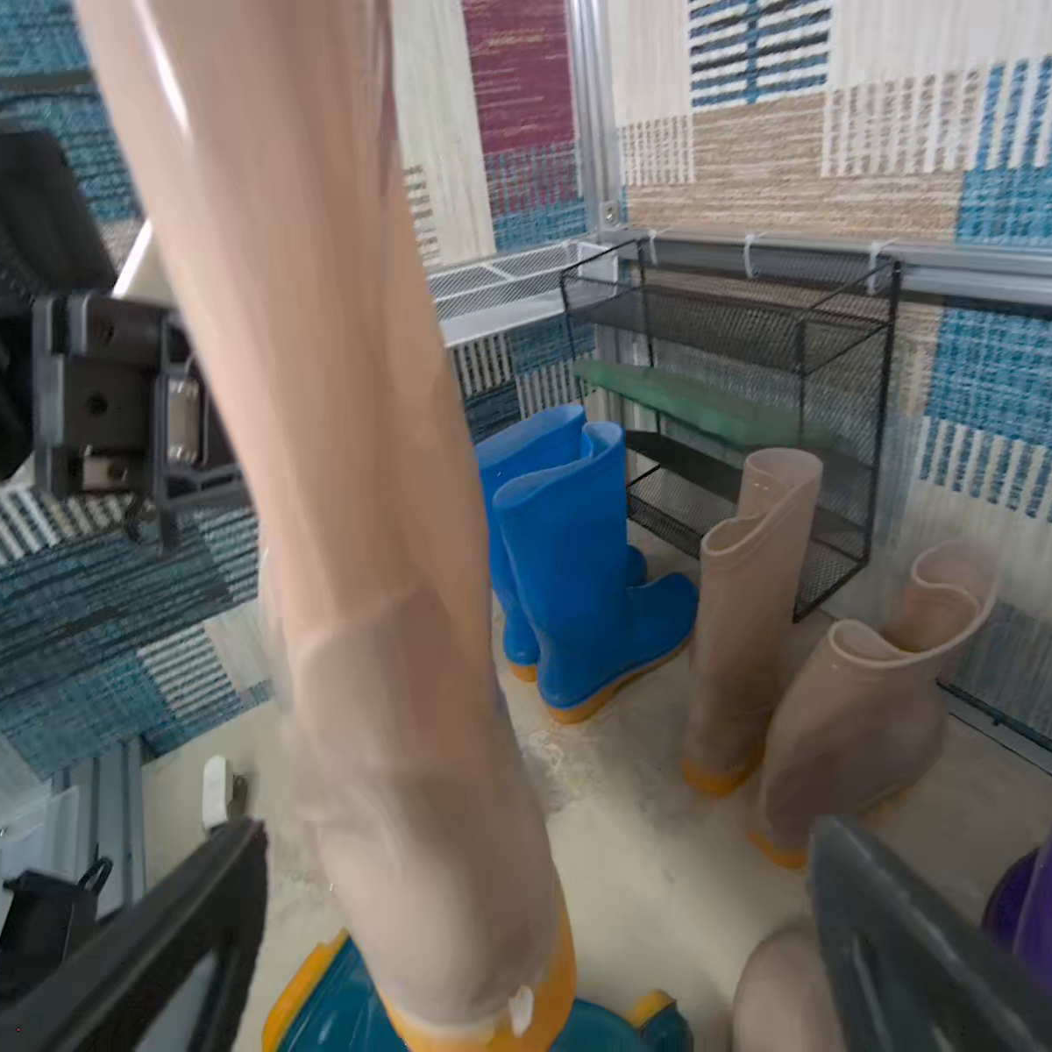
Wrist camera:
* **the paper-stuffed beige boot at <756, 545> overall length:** 11.6 in
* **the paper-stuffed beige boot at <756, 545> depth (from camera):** 16.1 in
